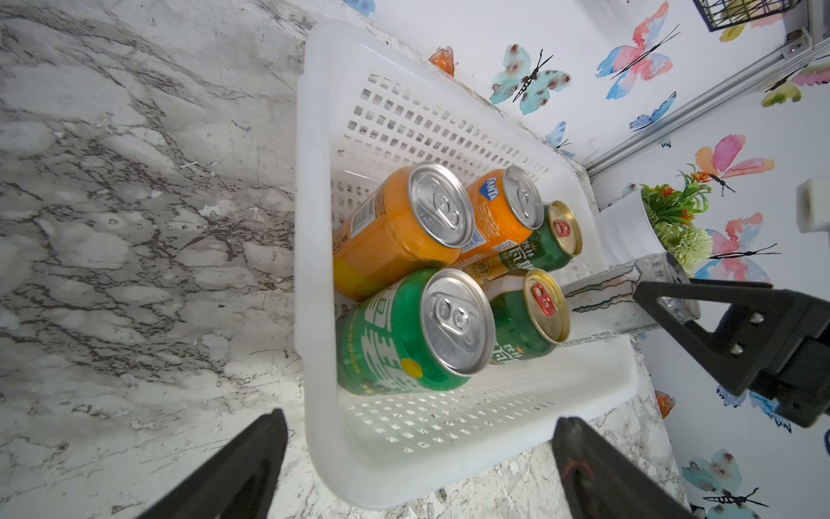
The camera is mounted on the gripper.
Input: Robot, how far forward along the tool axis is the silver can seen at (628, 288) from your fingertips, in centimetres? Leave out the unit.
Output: 13.1
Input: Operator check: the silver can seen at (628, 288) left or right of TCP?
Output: right
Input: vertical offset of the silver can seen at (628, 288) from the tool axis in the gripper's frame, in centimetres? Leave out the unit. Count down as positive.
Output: 2.9
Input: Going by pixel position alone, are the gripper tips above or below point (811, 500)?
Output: above
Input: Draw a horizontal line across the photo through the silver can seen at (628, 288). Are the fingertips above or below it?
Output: below
